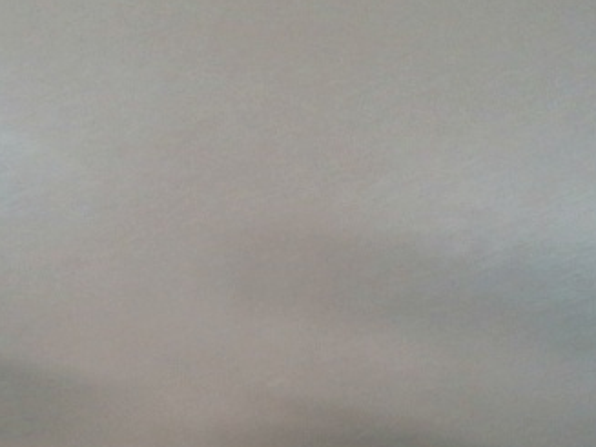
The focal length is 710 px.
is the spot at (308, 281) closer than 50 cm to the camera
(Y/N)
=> Y
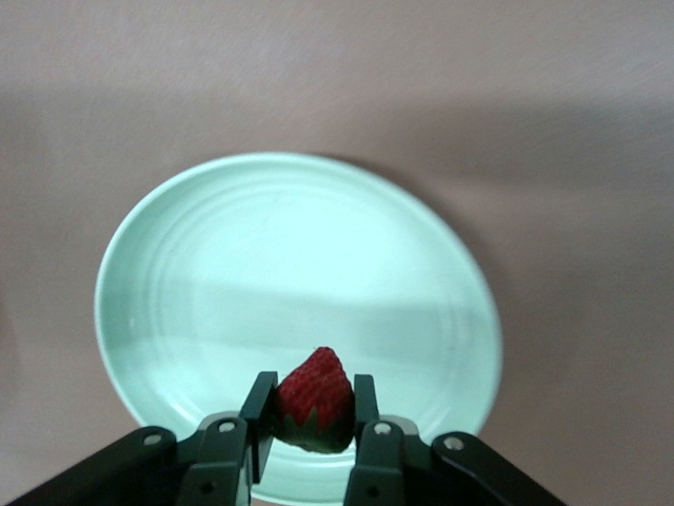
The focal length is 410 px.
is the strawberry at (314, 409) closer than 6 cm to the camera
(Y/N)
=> N
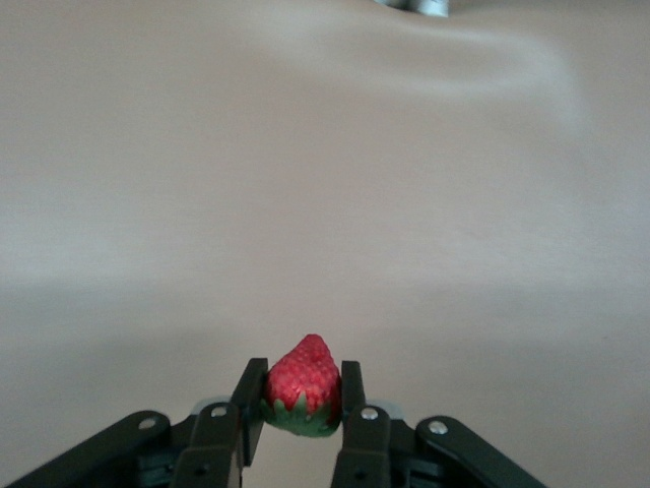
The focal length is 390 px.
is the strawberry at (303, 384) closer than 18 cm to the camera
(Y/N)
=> Y
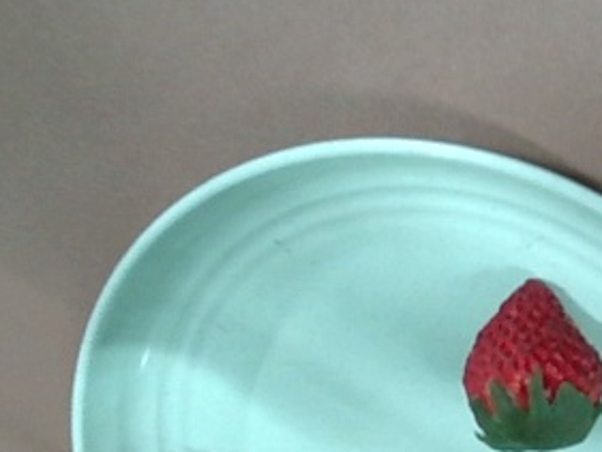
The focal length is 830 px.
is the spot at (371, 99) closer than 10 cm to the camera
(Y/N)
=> N
